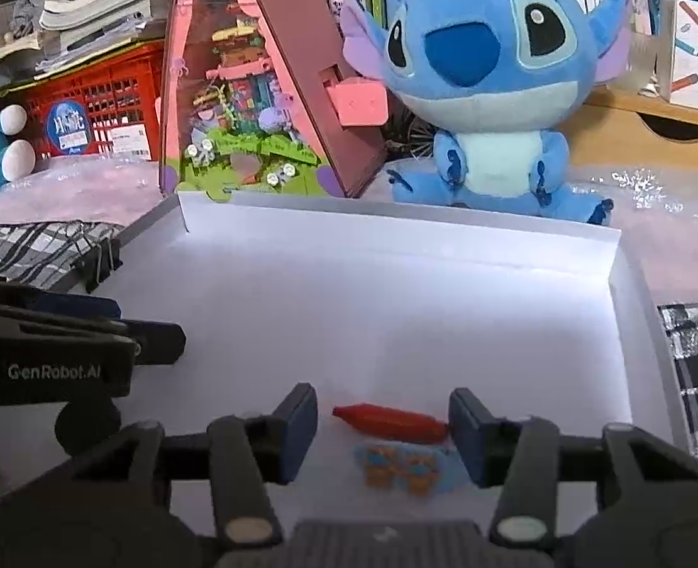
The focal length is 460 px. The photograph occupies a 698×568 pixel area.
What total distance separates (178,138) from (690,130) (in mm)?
443

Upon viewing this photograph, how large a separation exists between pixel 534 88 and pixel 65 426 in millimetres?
307

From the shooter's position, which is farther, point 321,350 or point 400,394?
point 321,350

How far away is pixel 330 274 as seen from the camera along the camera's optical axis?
26.4cm

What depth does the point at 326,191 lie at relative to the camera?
0.35 metres

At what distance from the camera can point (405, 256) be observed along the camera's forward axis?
0.27 m

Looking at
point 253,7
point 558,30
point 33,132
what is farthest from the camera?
point 33,132

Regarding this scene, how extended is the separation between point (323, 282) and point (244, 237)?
0.08 m

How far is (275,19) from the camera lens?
0.949 feet

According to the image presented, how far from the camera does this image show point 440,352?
8.22 inches

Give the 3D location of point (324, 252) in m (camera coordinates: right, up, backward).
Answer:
(-0.015, 0.019, -0.283)

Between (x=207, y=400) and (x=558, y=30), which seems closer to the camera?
(x=207, y=400)

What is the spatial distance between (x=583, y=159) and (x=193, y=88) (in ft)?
1.09

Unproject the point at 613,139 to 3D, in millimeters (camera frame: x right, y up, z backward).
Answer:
(220, 122, -336)

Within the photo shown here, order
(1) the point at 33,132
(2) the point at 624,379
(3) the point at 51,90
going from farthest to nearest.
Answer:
(1) the point at 33,132 > (3) the point at 51,90 > (2) the point at 624,379

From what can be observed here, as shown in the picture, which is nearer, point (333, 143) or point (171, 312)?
point (171, 312)

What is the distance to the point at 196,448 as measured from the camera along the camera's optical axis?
0.270 ft

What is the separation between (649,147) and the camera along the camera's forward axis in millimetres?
325

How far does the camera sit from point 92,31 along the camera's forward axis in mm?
418

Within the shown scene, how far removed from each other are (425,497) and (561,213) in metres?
0.21

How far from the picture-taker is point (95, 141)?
517 millimetres

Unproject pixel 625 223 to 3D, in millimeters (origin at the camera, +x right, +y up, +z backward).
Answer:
(205, 45, -304)

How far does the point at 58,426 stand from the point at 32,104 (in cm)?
55.0
